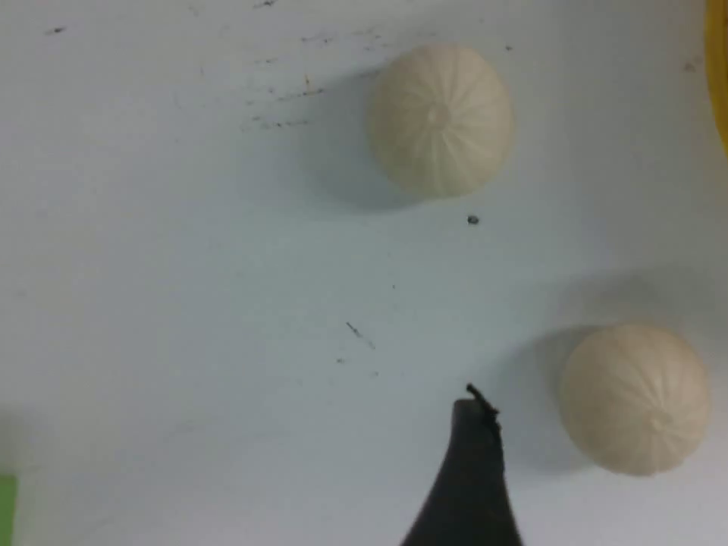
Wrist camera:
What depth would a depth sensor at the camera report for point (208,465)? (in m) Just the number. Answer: 0.271
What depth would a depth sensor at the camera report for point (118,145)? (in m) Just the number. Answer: 0.270
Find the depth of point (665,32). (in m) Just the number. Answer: 0.253
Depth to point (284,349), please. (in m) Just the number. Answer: 0.267
